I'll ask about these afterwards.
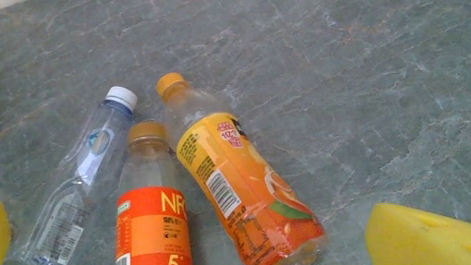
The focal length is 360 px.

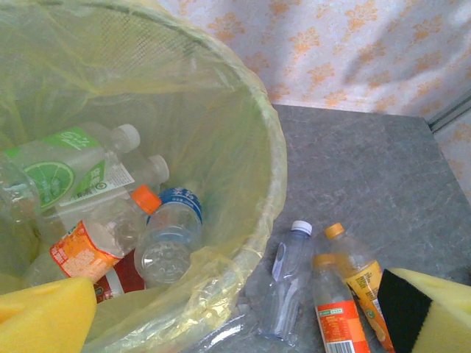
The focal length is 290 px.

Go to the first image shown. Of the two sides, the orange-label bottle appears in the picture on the left.
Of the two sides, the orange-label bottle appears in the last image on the right.
